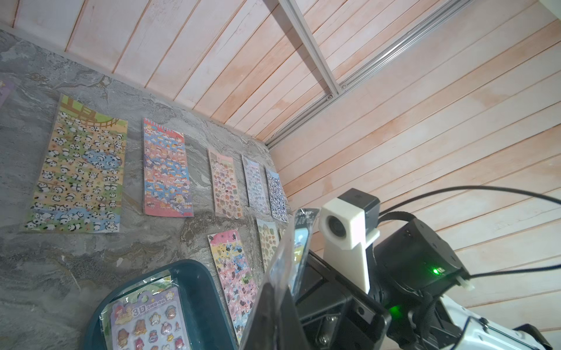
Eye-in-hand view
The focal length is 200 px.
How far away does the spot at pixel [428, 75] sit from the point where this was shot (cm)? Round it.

67 centimeters

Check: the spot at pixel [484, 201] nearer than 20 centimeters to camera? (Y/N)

N

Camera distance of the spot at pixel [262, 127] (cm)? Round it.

85 centimeters

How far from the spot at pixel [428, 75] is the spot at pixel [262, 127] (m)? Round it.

0.62 meters

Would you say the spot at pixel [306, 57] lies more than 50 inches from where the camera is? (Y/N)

N

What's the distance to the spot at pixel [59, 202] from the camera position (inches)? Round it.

11 inches

